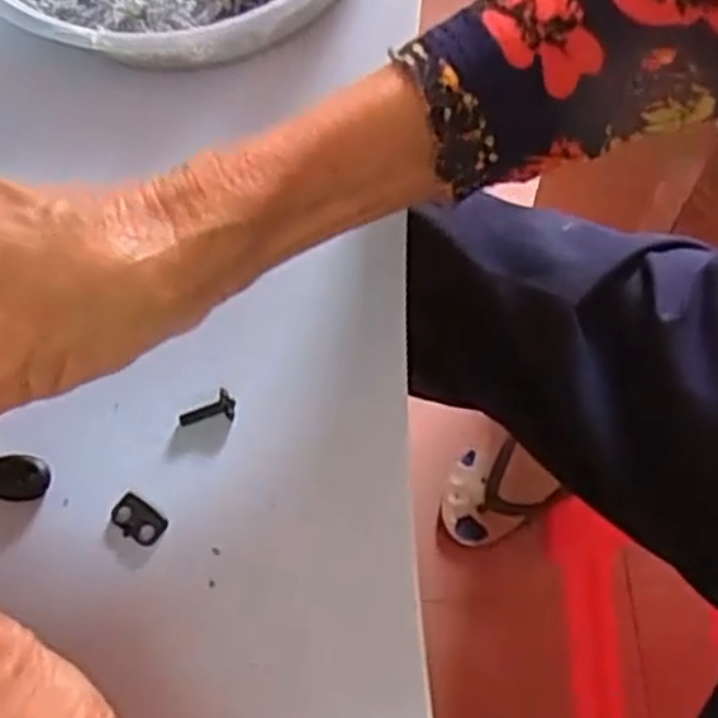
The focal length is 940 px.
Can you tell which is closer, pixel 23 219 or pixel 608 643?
pixel 23 219

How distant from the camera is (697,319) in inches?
19.04

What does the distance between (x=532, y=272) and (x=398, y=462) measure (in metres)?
0.23

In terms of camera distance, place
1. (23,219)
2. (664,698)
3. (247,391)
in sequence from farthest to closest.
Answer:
(664,698)
(247,391)
(23,219)

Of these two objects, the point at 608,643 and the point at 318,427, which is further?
the point at 608,643

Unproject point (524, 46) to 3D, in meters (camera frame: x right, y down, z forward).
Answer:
(0.046, -0.088, 0.258)

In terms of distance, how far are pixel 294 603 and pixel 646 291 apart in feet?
0.95

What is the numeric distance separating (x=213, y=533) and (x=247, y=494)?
1.7 cm

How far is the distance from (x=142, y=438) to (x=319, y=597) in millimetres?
80

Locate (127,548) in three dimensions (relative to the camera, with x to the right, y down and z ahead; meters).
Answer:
(-0.075, 0.061, 0.307)

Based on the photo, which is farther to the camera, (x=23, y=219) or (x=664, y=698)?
(x=664, y=698)

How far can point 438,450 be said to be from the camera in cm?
102.8

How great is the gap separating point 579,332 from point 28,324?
13.74 inches

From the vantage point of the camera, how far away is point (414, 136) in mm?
261

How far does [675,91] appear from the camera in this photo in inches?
11.19

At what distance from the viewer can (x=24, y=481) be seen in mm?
314

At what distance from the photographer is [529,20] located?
0.26m

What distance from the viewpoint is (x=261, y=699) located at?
0.954 ft

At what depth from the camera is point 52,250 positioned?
0.762 ft

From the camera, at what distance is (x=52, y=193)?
0.24m

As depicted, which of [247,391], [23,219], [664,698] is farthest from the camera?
[664,698]

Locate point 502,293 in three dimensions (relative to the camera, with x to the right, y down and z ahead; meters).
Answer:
(0.082, -0.038, 0.535)
